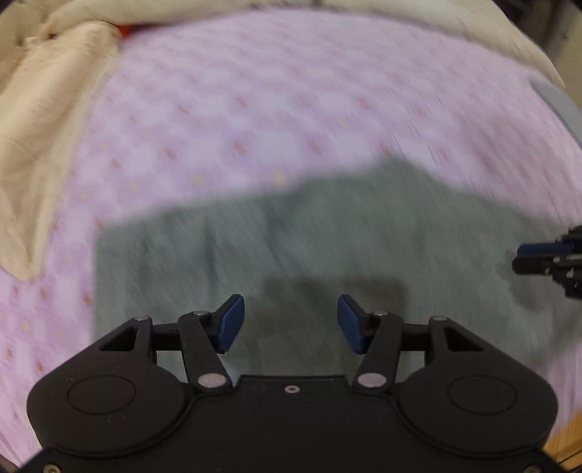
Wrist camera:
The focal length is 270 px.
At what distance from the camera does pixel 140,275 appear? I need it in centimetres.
Somewhere near 24.8 cm.

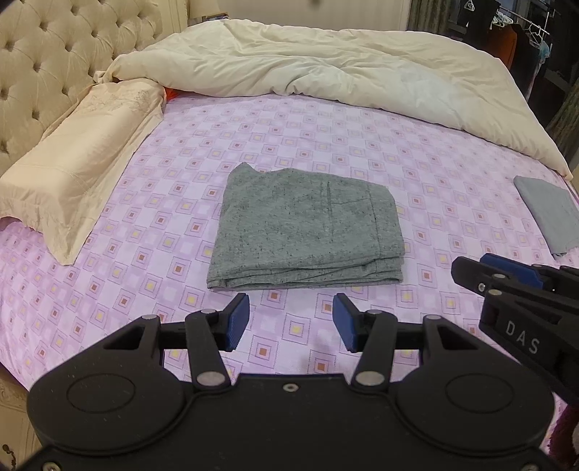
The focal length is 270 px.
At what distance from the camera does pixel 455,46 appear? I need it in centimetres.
Somewhere near 78.1 cm.

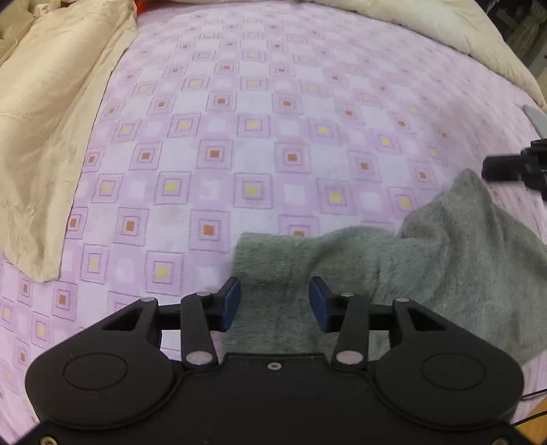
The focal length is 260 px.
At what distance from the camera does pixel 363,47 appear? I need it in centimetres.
Somewhere near 38.6 cm.

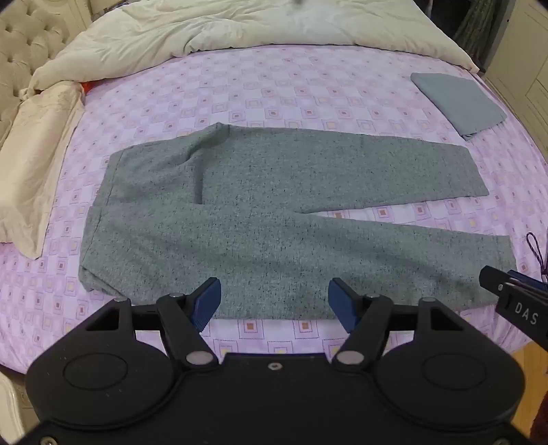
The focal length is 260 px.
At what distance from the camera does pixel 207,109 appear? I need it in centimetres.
Somewhere near 54.0 cm.

